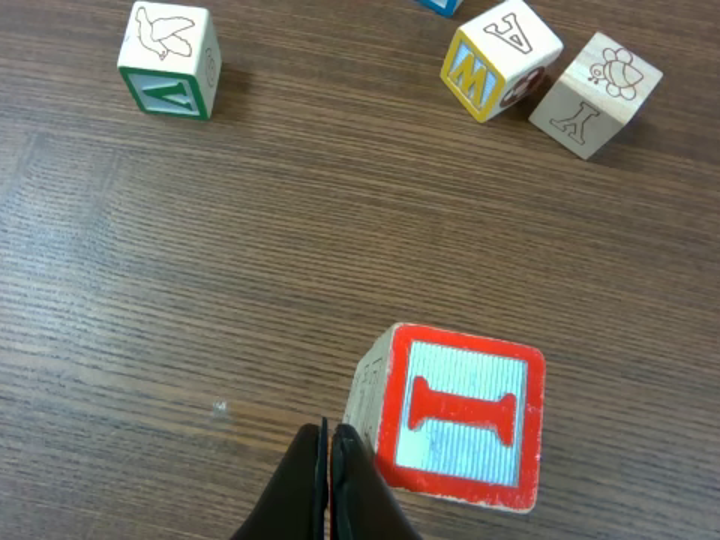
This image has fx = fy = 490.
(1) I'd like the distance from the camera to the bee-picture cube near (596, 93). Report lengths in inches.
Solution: 7.4
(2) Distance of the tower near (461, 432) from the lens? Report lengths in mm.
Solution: 90
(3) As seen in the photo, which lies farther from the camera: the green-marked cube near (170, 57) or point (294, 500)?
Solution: green-marked cube near (170, 57)
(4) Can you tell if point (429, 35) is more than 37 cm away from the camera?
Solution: no
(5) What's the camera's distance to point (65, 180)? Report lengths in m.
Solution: 0.189
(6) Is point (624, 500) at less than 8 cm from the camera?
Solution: no
